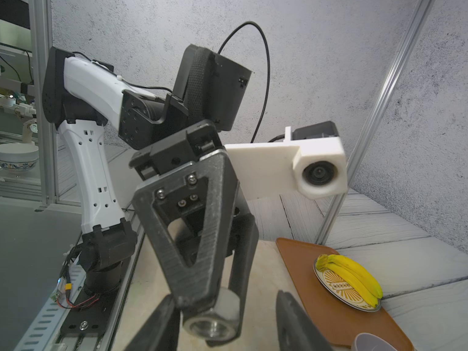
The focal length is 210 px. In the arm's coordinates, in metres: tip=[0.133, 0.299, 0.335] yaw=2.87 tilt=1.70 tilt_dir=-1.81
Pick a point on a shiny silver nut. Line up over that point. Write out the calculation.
Shiny silver nut: pixel (213, 320)
Where the gripper would land: (230, 297)
Error right in the picture ~ -0.007 m
Error up in the picture ~ -0.011 m
Picture right, in the arm's axes = (cos(yaw), sin(yaw)) = (cos(2.87), sin(2.87)) = (-0.963, 0.268)
Picture up, in the arm's axes = (-sin(yaw), cos(yaw)) = (-0.268, -0.963)
Move = error right * picture right + error up * picture up = -0.007 * (-0.963, 0.268) + (-0.011) * (-0.268, -0.963) = (0.010, 0.009) m
Goal = tip + move = (0.133, 0.299) + (0.010, 0.009) = (0.143, 0.308) m
Distance to move = sqrt(0.010**2 + 0.009**2) = 0.013 m
Lined up already (within 0.02 m)? 0.013 < 0.02, so yes
